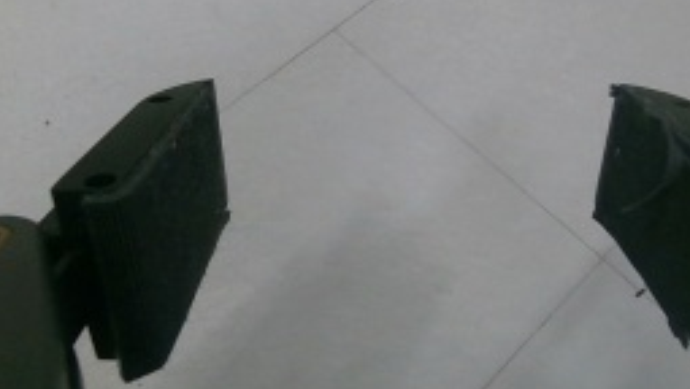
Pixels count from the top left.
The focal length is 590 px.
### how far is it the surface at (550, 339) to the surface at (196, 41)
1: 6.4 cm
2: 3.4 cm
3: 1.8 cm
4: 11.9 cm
4

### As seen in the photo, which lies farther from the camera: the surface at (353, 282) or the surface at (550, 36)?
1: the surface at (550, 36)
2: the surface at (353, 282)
1

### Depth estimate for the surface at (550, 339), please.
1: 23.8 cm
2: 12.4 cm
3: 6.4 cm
2

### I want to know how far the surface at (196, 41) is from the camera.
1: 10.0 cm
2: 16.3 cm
2

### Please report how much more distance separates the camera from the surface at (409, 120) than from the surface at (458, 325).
2.2 cm

